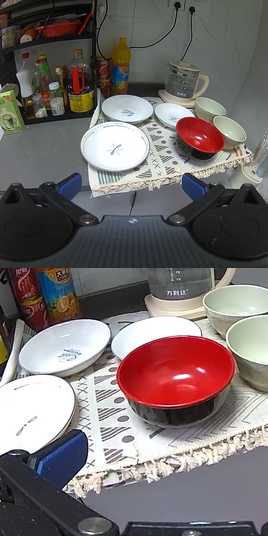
- closer one? the flower plate at (x=22, y=411) / the green bowls at (x=240, y=306)
- the flower plate
- I want to know how far pixel (x=99, y=380) is from the camera. Measure in inches. Roughly is fine.
- 22 inches
- How far does pixel (x=170, y=445) lie from the point of view of this shot? Measure in inches. Roughly is fine.
- 17 inches
- Compare the depth of pixel (x=205, y=416) and pixel (x=7, y=434). Which is farther?
- pixel (x=7, y=434)
- Looking at this photo, what's the depth of the red bowl at (x=176, y=377)? Measure in inches. Roughly is fine.
- 19 inches
- what depth is pixel (x=94, y=394) at
Measure in inches. Roughly is fine.
- 21 inches
- How far is the flower plate at (x=22, y=411) from the green bowls at (x=240, y=306)? Measure in inches. Roughly is fine.
- 18 inches
